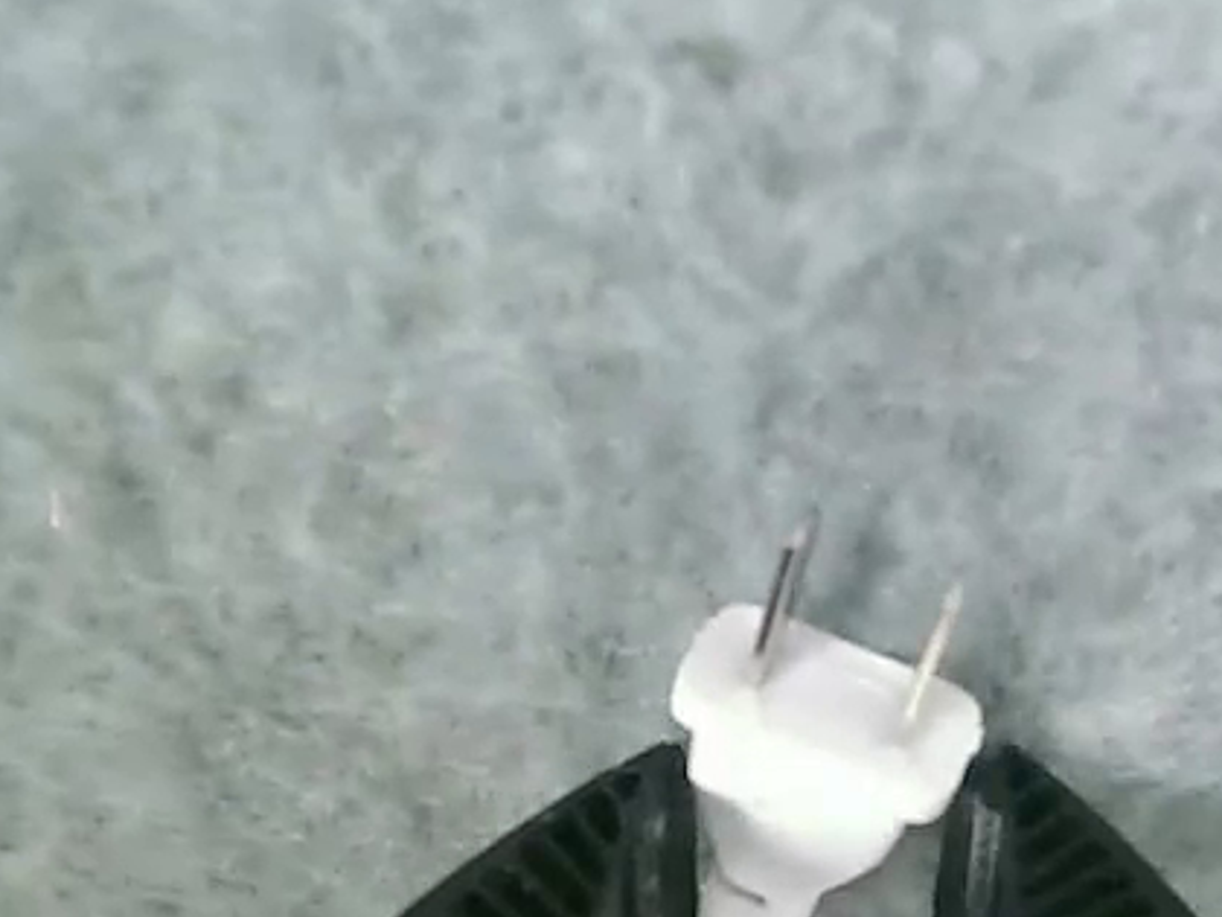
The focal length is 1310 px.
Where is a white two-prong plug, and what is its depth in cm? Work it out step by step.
Pixel: (804, 711)
Endpoints: (699, 799), (958, 781)
Size in pixels = √((958 − 699)² + (799 − 781)²) = 260 px
Real size ≈ 2.2 cm
Depth = focal length × real size ÷ size in pixels = 1310 × 2.2 ÷ 260 = 11.1 cm
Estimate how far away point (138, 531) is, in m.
0.116
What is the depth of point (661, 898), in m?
0.114
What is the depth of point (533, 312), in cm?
10.3
